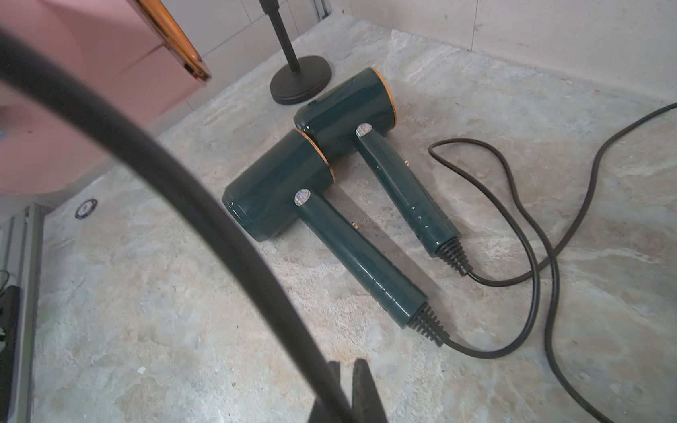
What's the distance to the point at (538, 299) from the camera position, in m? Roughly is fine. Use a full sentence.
In camera coordinates, the point at (538, 299) has a depth of 0.20 meters.

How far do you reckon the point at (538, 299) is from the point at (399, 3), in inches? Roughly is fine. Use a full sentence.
The actual distance between the point at (538, 299) and the point at (399, 3) is close to 20 inches.

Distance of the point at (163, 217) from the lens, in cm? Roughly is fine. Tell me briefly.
The point at (163, 217) is at a depth of 42 centimeters.

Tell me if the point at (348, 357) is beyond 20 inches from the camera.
No.

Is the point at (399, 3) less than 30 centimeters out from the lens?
No.

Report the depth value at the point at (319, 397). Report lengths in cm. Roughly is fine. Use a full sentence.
Measured from the camera, the point at (319, 397) is 6 centimeters away.

